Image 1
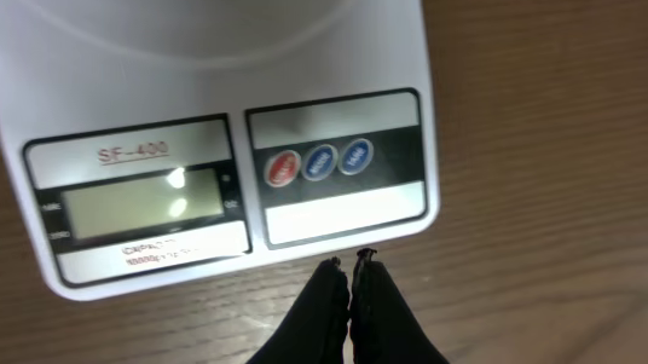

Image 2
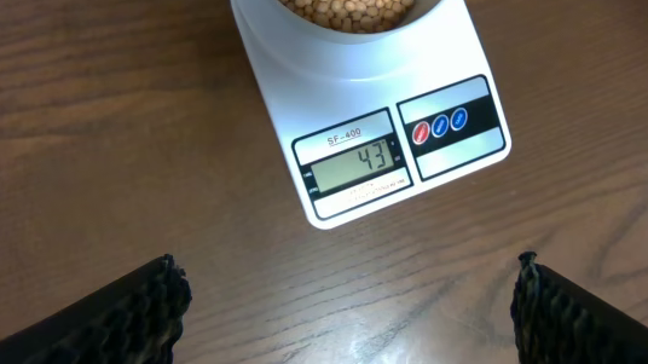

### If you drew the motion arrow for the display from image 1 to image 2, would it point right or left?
Right

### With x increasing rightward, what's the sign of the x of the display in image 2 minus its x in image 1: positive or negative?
Positive

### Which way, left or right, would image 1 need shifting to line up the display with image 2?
Right

